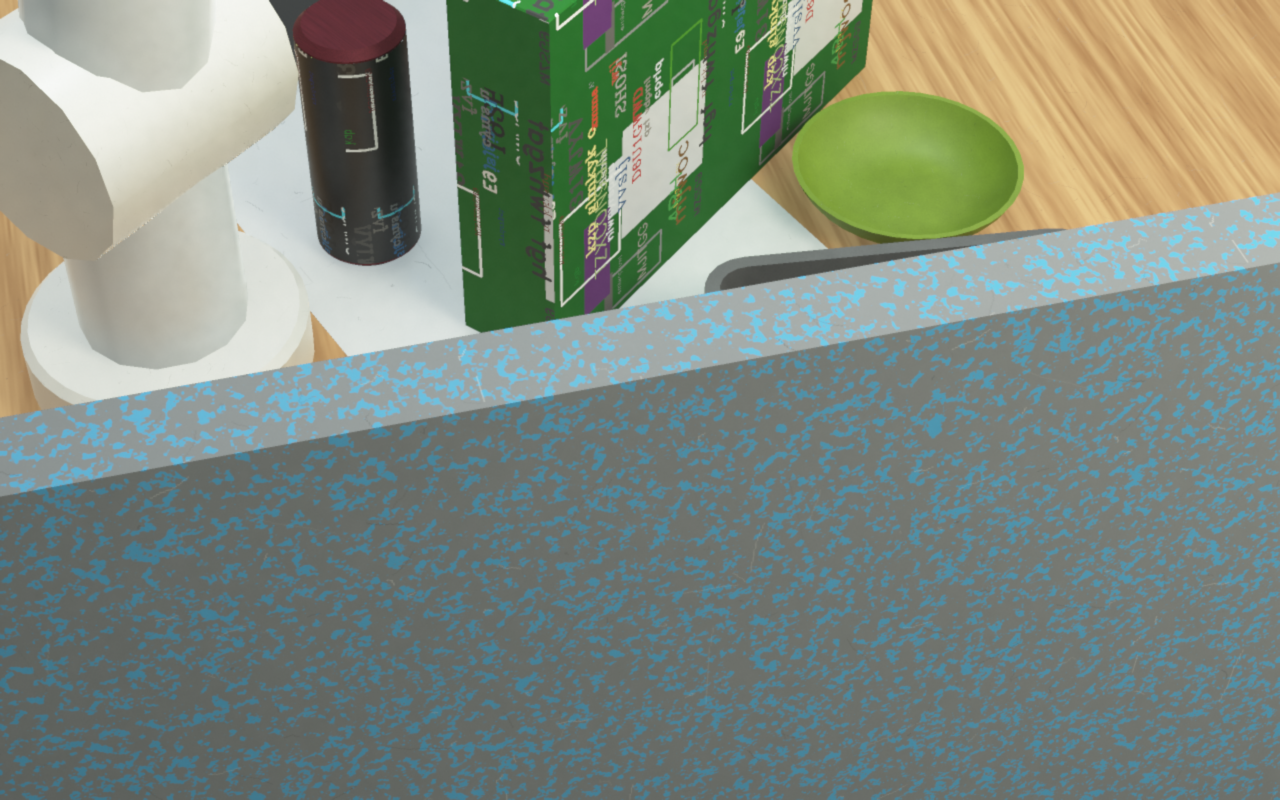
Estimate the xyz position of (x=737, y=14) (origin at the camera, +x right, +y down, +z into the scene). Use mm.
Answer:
(47, -186, 1038)

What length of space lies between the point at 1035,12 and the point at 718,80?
28.3 cm

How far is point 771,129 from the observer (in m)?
1.132

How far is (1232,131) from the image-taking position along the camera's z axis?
3.848 feet

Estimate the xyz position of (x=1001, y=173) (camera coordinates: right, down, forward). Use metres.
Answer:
(0.188, -0.118, 1.117)

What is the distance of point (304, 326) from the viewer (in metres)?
1.009

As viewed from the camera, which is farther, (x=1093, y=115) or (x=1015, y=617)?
(x=1093, y=115)

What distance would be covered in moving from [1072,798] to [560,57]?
450mm

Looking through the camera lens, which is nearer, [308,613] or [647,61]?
[308,613]

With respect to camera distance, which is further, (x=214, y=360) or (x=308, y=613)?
(x=214, y=360)

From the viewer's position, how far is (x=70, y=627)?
1.360ft

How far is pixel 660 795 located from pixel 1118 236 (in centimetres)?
17.4

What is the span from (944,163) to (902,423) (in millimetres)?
723

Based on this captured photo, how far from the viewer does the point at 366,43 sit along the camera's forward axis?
39.13 inches

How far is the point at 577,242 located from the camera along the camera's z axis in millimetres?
996

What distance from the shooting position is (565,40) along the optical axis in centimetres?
90.7

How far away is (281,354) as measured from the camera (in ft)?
3.257

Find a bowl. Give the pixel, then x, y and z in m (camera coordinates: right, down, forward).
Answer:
[907,167], at (0.142, -0.124, 1.141)
